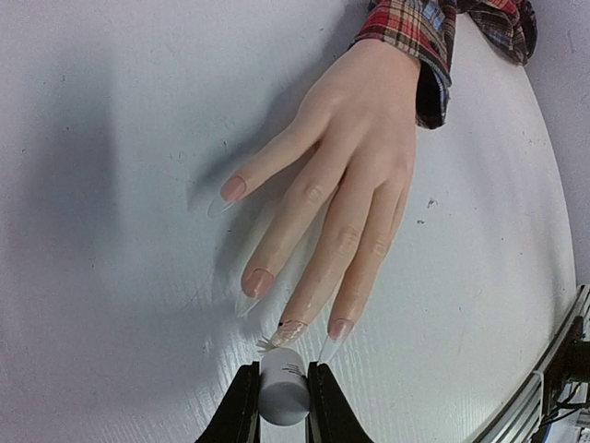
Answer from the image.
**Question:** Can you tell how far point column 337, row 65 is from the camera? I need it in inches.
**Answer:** 6.1 inches

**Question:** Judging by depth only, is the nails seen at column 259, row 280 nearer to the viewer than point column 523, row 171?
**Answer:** yes

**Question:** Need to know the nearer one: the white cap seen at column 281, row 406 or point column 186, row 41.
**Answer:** the white cap seen at column 281, row 406

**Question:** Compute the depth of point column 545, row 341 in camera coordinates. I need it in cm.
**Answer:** 30.1 centimetres

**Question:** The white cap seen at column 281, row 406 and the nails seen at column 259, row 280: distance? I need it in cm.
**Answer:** 5.8 centimetres

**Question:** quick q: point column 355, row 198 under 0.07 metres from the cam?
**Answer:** no

